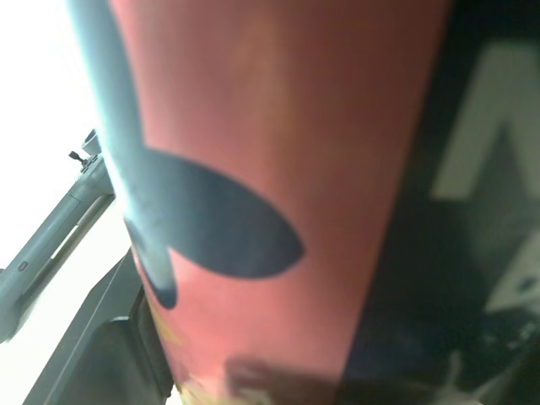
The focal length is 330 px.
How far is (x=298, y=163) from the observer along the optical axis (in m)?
0.04

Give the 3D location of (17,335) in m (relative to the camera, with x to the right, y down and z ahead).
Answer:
(-0.226, 0.120, 0.293)

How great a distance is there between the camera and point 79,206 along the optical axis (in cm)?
31.8

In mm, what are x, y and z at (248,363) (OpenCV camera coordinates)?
(-4, 30, 62)

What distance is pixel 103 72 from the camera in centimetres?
4.3

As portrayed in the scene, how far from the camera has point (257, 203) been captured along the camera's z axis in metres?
0.04

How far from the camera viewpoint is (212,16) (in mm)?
35

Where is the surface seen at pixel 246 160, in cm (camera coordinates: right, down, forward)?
(-0.3, -0.5, 4.2)

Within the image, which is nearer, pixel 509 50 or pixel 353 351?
pixel 509 50

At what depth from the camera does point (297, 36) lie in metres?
0.03

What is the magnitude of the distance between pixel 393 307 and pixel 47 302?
33.7cm

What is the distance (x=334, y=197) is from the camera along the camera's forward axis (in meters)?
0.04

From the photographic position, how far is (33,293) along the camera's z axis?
0.31m

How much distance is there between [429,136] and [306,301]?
29 millimetres

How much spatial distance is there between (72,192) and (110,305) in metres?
0.32

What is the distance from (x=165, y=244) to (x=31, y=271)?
33.3 cm

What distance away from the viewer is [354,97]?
36mm

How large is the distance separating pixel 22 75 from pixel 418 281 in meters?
0.52

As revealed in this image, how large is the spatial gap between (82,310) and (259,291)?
1.48 inches
